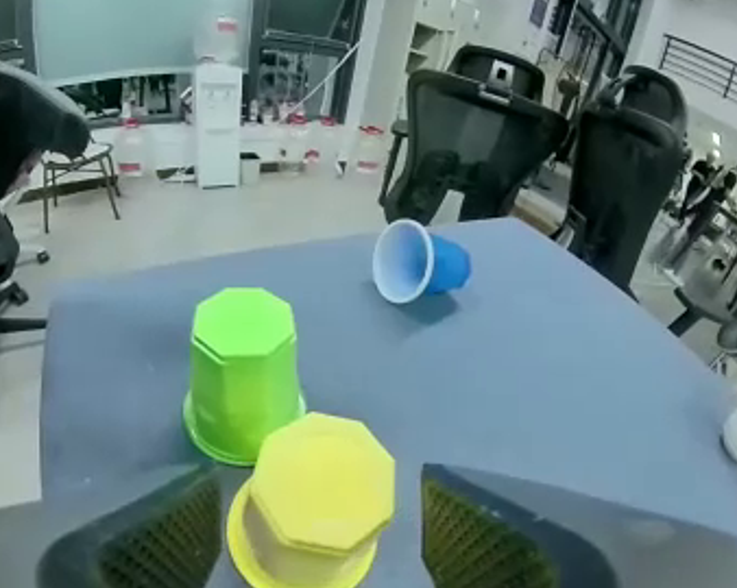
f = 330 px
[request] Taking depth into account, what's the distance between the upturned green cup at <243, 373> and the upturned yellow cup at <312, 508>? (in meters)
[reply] 0.065 meters
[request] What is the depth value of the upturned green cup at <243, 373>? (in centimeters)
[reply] 12.9 centimeters
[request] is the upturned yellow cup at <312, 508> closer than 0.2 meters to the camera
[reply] yes
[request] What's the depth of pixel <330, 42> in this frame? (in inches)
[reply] 102.1 inches
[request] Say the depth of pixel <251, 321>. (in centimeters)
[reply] 14.0 centimeters
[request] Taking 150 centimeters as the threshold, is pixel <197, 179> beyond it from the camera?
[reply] yes
